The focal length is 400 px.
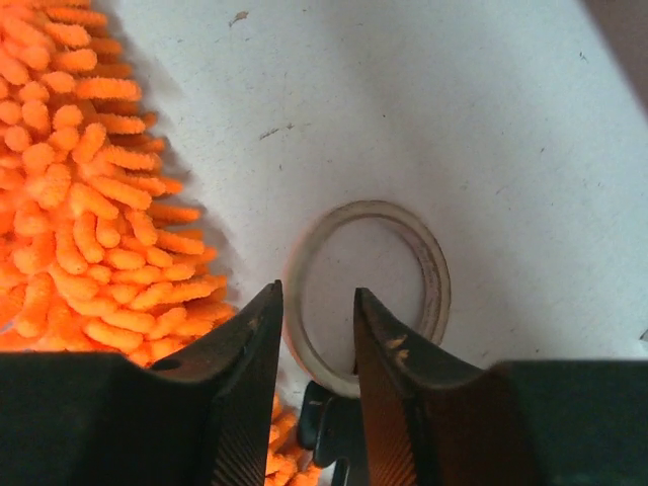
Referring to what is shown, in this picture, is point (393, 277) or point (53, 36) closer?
point (53, 36)

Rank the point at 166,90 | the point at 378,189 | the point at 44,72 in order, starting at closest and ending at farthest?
the point at 44,72 → the point at 166,90 → the point at 378,189

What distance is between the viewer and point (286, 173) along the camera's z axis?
19.7cm

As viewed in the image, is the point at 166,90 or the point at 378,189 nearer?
the point at 166,90

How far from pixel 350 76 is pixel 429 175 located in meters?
0.07

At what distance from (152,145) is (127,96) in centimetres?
2.2

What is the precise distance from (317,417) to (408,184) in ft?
0.42

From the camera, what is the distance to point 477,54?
0.22 m

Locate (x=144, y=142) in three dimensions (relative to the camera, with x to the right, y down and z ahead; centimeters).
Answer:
(-7.9, -4.7, 17.7)

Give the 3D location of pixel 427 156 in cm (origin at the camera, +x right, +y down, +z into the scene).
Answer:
(5.6, -4.8, 21.3)

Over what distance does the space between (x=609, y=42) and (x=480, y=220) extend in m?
0.14

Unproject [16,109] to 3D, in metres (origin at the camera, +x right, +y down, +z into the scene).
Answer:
(-0.104, -0.047, 0.135)

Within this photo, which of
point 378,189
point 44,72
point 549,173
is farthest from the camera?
point 549,173

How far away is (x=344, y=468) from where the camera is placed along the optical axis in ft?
0.67

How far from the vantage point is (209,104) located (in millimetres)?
188

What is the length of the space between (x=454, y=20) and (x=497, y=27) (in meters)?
0.03

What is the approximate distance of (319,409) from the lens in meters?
0.20

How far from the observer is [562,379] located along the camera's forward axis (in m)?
0.04

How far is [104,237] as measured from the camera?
141 mm

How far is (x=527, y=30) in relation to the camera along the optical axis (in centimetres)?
22.4

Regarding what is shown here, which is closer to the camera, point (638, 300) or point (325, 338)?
point (325, 338)

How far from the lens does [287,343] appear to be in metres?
0.20

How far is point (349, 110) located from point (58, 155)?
12.9cm
